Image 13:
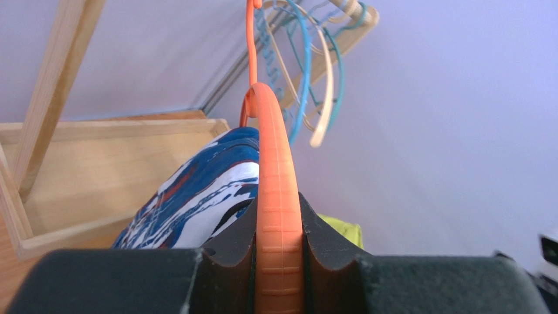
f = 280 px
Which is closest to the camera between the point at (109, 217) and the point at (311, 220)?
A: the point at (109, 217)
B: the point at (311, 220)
B
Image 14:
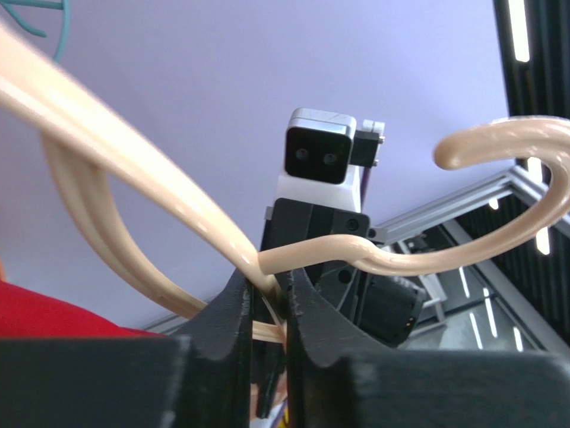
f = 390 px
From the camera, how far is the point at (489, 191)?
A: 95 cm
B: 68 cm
B
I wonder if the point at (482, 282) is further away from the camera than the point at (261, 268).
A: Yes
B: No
A
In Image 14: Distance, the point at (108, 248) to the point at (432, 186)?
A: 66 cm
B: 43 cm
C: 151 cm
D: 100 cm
A
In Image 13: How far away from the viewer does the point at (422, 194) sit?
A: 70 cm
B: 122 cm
A
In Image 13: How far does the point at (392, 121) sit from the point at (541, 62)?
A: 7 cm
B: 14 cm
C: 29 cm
C
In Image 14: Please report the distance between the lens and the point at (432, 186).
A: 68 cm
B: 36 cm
A
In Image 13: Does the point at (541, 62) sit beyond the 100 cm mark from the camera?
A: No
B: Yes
A
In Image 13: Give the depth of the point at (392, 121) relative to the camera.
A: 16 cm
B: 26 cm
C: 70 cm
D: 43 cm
C
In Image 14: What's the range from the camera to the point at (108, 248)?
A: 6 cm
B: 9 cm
B
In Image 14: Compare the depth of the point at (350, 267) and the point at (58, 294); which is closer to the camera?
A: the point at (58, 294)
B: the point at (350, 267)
B
